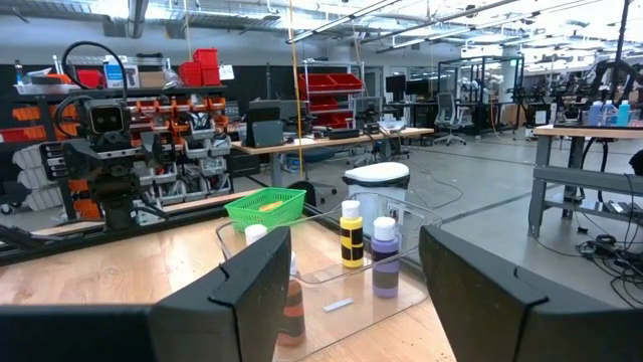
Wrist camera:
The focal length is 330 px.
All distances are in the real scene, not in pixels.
Query: how far is it point (531, 259) to point (388, 181)
Result: 1.08 metres
Query: how far is it point (385, 16) to point (266, 285)
Result: 6.13 metres
Query: how far is it point (496, 228) to point (4, 78)
Result: 5.24 metres
Query: Give the range difference of point (385, 16) relative to point (567, 336).
Result: 5.37 metres
Query: How far away does point (388, 181) sit from the point where this was shot?
Result: 2.08 metres
